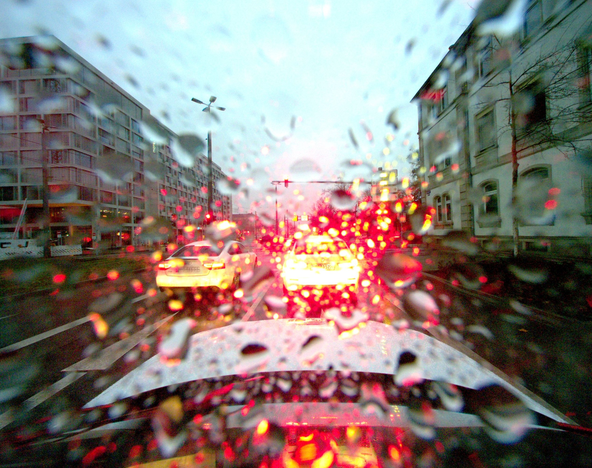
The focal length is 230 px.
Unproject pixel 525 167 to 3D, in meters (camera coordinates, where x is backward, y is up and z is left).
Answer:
(-9.64, 2.85, -10.02)

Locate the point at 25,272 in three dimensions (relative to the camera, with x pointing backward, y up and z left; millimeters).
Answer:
(-11627, -1879, 13282)

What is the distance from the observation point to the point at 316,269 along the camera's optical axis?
501 cm

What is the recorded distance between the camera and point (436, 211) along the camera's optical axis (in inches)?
649

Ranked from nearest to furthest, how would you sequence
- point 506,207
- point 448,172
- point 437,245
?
1. point 506,207
2. point 448,172
3. point 437,245

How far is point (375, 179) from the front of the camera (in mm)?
16125

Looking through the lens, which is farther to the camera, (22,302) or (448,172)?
(448,172)

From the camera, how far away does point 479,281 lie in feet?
19.6

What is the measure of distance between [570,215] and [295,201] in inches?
2463

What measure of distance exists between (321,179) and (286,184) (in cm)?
1275

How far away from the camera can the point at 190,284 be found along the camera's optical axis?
5.24 m

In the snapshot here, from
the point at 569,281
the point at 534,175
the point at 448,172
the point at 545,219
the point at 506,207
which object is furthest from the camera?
the point at 448,172

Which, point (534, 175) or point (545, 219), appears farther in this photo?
point (534, 175)

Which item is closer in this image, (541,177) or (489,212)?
(541,177)

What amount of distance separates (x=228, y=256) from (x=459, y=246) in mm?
14311

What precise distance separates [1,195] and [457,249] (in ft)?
226

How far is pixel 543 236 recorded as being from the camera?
899 centimetres

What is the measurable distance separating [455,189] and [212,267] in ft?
50.2

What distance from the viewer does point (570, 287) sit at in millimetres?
4024

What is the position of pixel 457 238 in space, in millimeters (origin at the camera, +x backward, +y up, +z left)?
(-14092, -248, -10146)

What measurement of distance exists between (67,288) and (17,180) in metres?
56.0

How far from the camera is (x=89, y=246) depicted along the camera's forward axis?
1603 inches

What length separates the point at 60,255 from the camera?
22.8 m
